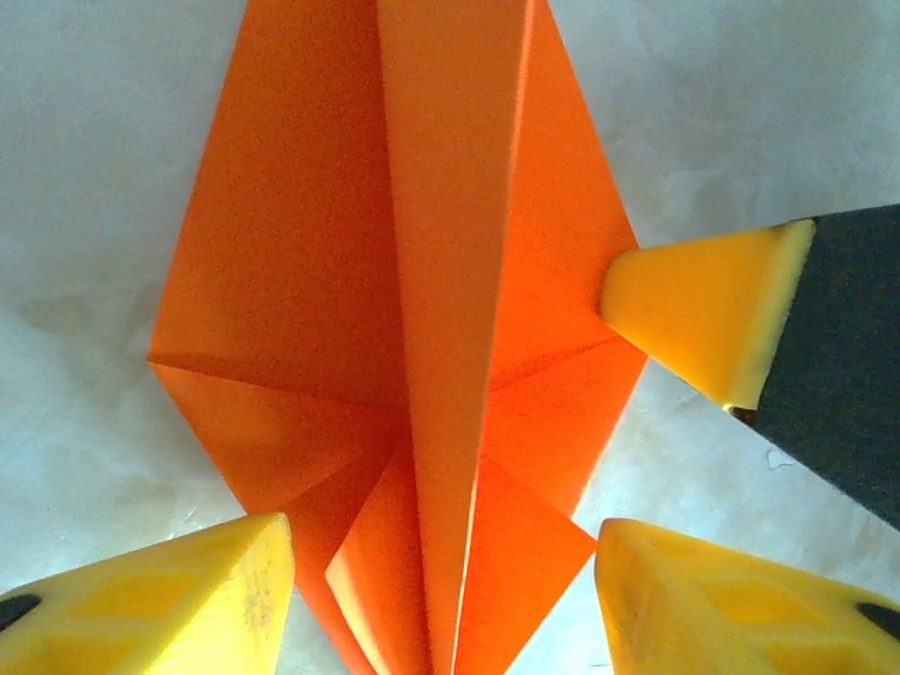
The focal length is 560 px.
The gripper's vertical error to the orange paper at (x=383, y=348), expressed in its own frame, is 22 mm up.
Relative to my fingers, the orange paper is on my left.
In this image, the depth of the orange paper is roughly 111 mm.
